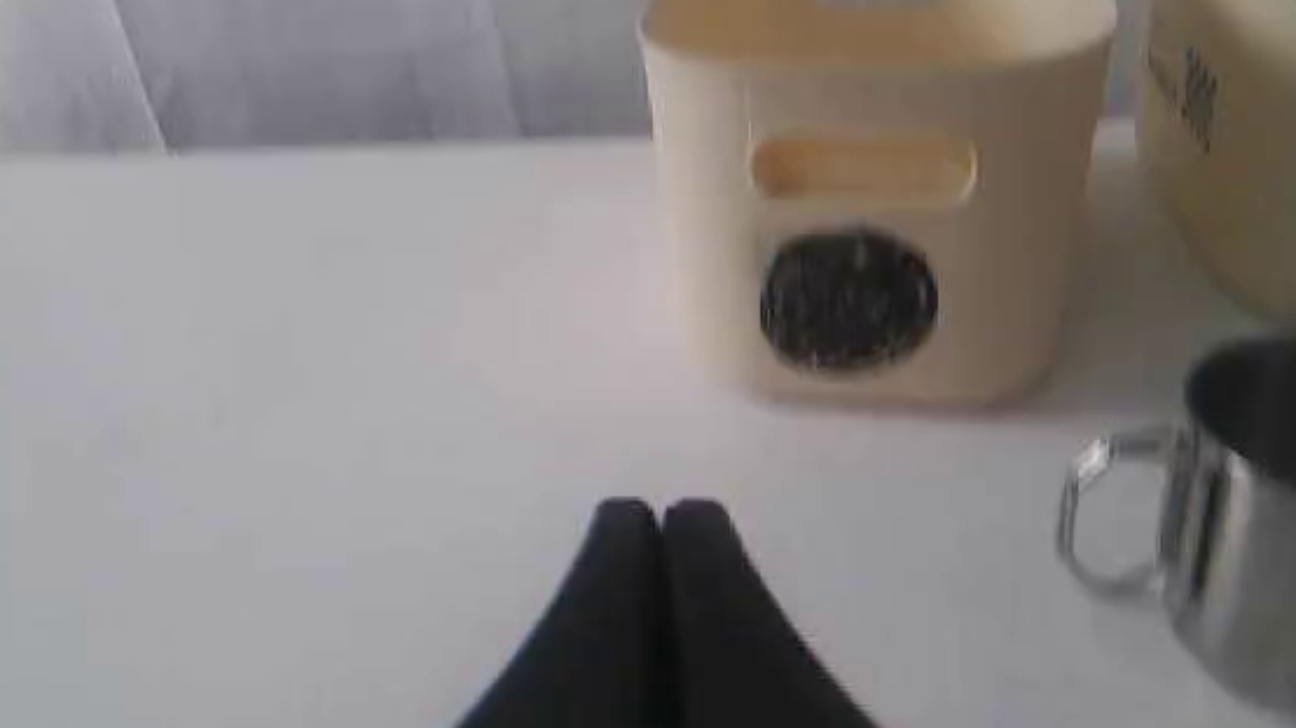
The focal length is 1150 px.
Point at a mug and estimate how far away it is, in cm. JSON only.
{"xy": [1273, 567], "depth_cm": 31.0}
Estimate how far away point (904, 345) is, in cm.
44.7
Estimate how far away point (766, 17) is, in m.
0.62
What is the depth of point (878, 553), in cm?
39.6
